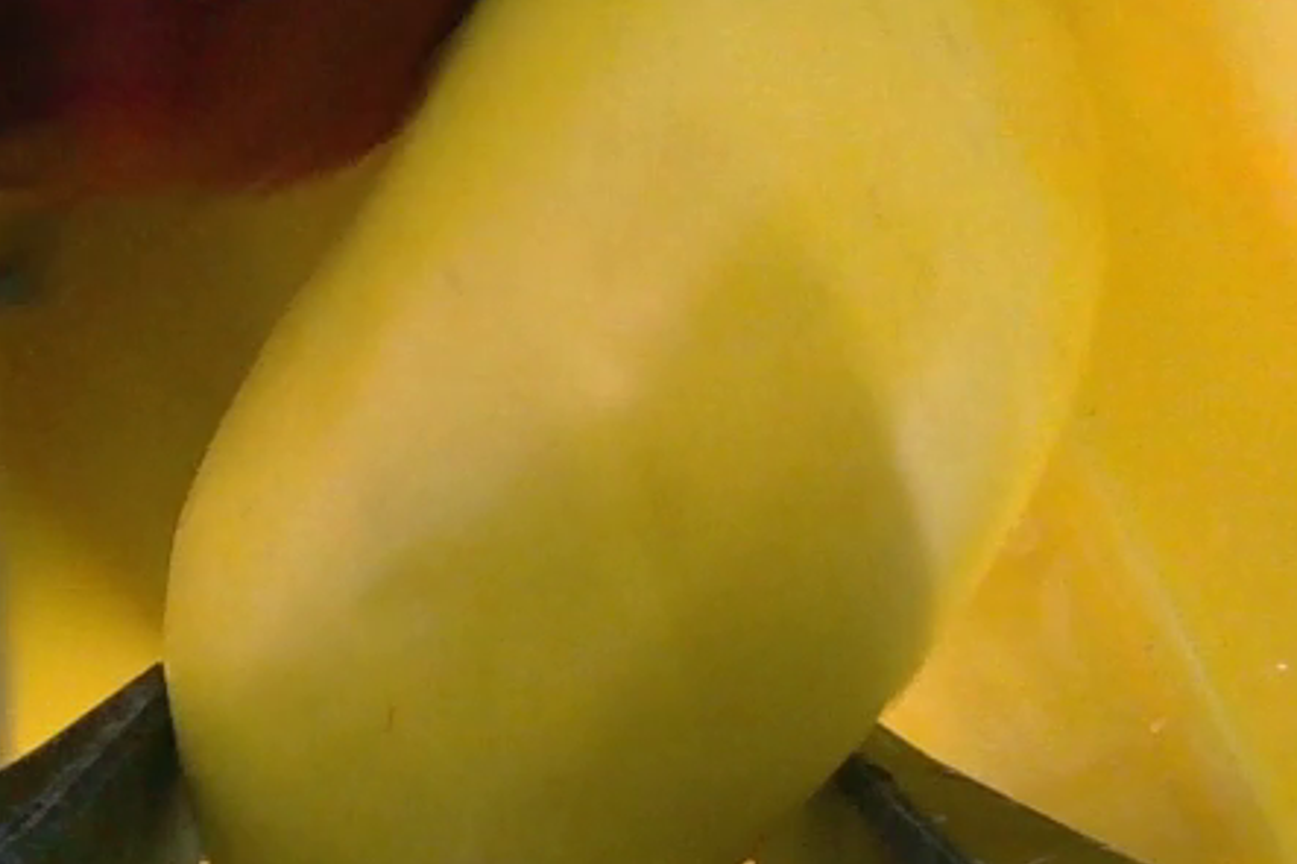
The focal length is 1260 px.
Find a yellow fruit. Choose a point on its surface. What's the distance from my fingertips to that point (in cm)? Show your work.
Where the fingertips would meet: pixel (480, 692), depth ≈ 14.9 cm
Yellow fruit: pixel (625, 455), depth ≈ 9.1 cm
Forward = object depth − fingertip depth = 9.1 − 14.9 = -5.8 cm
Right of the fingertips ≈ 1.1 cm
Down from the fingertips ≈ -2.4 cm
Straight-line distance = √(forward² + right² + down²) = √((-5.8)² + 1.1² + (-2.4)²) = 6.4 cm
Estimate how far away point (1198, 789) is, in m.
0.150
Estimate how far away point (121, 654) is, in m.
0.158
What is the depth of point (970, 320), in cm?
9.3
